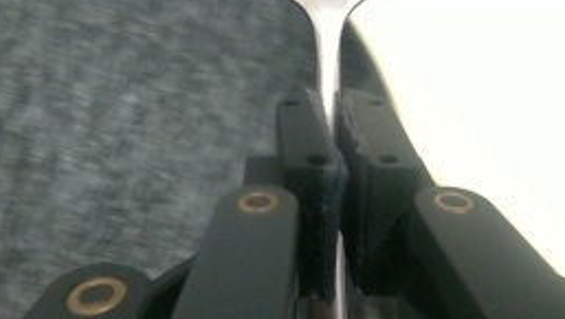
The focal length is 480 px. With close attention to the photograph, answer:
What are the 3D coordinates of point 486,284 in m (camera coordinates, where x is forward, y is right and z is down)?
(0.060, 0.026, 0.016)

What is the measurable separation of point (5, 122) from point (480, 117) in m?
0.159

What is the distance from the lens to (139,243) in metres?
0.145

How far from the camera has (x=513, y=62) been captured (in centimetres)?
17.9

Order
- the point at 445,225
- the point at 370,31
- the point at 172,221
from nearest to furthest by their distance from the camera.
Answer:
the point at 445,225
the point at 172,221
the point at 370,31

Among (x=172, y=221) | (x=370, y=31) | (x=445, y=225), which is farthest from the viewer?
(x=370, y=31)

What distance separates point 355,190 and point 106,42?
0.346 feet

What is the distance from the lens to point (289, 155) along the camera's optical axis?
0.089 meters

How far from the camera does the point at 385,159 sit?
0.086 m

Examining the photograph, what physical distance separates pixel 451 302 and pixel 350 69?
3.74 inches

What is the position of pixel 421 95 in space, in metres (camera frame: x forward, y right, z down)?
(0.172, 0.050, -0.023)

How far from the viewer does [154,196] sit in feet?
0.486

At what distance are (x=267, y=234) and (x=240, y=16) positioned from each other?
10.3 cm

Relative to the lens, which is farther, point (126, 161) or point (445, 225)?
point (126, 161)

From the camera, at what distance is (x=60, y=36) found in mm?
154

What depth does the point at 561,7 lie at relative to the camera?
0.186 meters

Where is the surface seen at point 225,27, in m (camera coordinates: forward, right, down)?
(0.156, -0.018, -0.042)

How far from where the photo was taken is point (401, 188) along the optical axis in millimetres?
83

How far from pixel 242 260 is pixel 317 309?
0.113 ft

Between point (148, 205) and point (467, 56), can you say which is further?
point (467, 56)

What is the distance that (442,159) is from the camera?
0.167 metres

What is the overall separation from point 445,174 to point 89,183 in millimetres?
118

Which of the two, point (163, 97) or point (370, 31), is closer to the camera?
point (163, 97)
